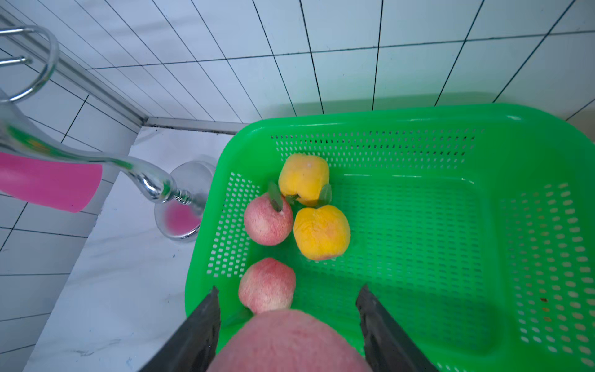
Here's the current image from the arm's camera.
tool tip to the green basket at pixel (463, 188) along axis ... 18 centimeters
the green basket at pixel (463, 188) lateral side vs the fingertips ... right
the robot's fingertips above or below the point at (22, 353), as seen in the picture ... above
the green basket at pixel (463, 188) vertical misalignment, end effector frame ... 4 centimeters down
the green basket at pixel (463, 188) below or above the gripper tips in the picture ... above
